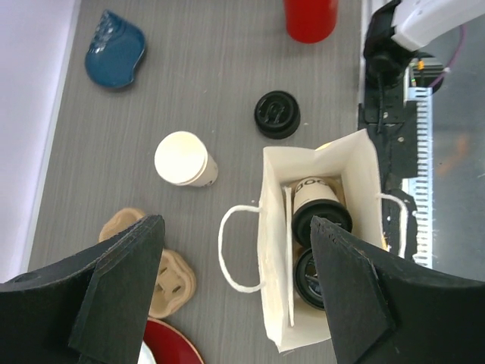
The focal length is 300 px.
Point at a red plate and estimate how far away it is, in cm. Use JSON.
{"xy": [170, 348], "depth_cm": 56.3}
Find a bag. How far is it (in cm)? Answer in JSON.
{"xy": [293, 324], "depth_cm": 35.8}
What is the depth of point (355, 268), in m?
0.091
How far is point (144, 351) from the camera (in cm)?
53.8
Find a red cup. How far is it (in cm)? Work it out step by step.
Location: (311, 18)
Edge pixels: (286, 21), (336, 21)
Apparent size = 336 - 286 = 50 px
Actual size ≈ 9.7 cm
Depth = focal length × actual size / apparent size = 300 × 9.7 / 50 = 58.2 cm
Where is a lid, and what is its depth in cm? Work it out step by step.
Location: (276, 111)
Edge pixels: (277, 91), (277, 139)
Apparent size = 139 - 91 = 48 px
Actual size ≈ 9.1 cm
Depth = focal length × actual size / apparent size = 300 × 9.1 / 48 = 56.9 cm
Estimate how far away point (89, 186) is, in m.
0.677
